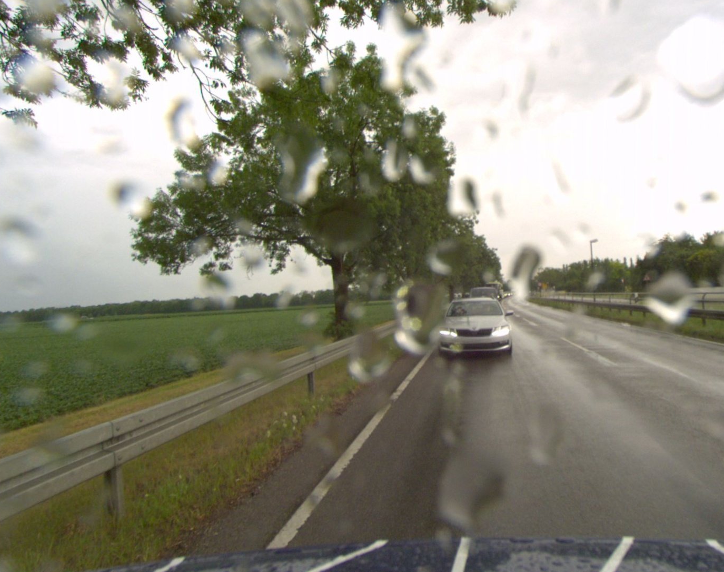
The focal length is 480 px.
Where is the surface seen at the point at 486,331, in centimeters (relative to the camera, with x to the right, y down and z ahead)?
(297, 106, 1089)

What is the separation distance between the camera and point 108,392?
57.0 ft

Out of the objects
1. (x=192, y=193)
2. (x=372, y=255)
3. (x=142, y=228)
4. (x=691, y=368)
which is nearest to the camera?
(x=691, y=368)

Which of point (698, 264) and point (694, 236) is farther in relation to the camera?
point (694, 236)

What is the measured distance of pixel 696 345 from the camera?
11154mm

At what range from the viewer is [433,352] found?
1336 centimetres

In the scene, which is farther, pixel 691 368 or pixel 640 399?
pixel 691 368

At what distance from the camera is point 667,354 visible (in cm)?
1017

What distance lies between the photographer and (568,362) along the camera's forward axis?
9870mm

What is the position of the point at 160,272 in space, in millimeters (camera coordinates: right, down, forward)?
(-7087, -474, 19902)

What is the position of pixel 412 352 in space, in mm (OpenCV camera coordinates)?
(1521, 1865, 13539)

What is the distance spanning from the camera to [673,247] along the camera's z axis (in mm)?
45749

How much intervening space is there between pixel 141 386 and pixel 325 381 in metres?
10.8

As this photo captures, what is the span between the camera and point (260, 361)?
2281cm

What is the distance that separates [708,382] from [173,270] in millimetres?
18340

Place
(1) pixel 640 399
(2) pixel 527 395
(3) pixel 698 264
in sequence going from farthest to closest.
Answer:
1. (3) pixel 698 264
2. (2) pixel 527 395
3. (1) pixel 640 399

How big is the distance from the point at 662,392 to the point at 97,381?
1897 centimetres

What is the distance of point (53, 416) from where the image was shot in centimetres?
1445

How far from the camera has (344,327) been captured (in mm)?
21328

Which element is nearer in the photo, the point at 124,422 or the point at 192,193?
the point at 124,422

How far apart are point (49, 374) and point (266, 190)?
542 inches

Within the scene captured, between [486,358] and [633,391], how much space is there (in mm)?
4405

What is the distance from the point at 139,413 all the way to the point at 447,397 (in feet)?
29.0
